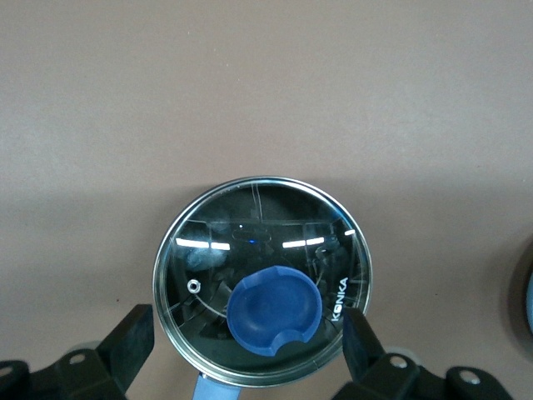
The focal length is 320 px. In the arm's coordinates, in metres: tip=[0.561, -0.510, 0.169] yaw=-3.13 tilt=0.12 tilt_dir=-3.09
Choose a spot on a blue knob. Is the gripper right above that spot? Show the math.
Blue knob: pixel (275, 312)
Spot straight below the gripper: (244, 295)
Error right in the picture ≈ 0.019 m
Error up in the picture ≈ -0.012 m
Picture right, in the arm's axes = (cos(yaw), sin(yaw)) = (cos(-3.13), sin(-3.13)) = (-1.000, -0.012)
Picture up, in the arm's axes = (-sin(yaw), cos(yaw)) = (0.012, -1.000)
Move = error right × picture right + error up × picture up = 0.019 × (-1.000, -0.012) + (-0.012) × (0.012, -1.000) = (-0.019, 0.012) m
Target = tip + move = (0.561, -0.510) + (-0.019, 0.012) = (0.542, -0.498) m
Distance to move = √((-0.019)² + 0.012²) = 0.022 m
Lined up (within 0.02 m)? 0.022 ≥ 0.02, so no
